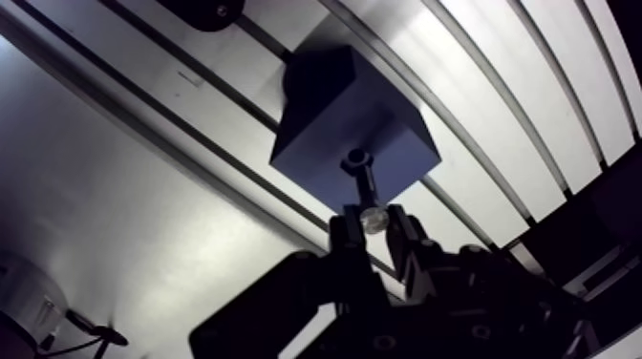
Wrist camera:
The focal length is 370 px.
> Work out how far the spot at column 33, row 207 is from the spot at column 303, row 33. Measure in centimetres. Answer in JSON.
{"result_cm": 35.9}
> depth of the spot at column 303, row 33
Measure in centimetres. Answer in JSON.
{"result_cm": 23.9}
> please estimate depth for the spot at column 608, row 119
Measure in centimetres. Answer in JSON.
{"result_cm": 25.0}
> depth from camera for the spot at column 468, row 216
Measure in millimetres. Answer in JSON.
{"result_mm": 332}
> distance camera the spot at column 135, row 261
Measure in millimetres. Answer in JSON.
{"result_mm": 379}
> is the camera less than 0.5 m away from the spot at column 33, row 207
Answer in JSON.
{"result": true}
